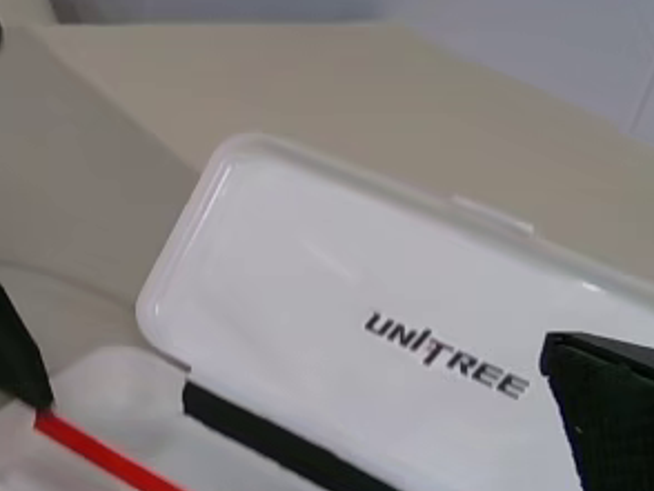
How far into the scene is the point at <599, 418>, counting from the camera (metres)?
Answer: About 0.095 meters.
How far off is the point at <259, 245> from whoever took this picture (metres)?
Answer: About 0.302 meters.
Give me the depth of the point at <470, 434>. [metres]
Answer: About 0.260 meters.
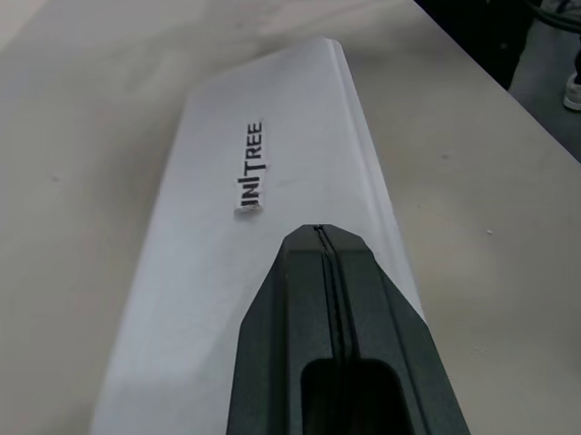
How far into the scene is the point at <232, 11>, counting from the camera (metres)?
Answer: About 0.356 meters.
How far off is the lid located at <261, 171> from whoever took this picture (metres)?
Answer: About 0.141 meters.
Give me the depth of the point at <218, 56>. [metres]
Answer: About 0.296 meters.
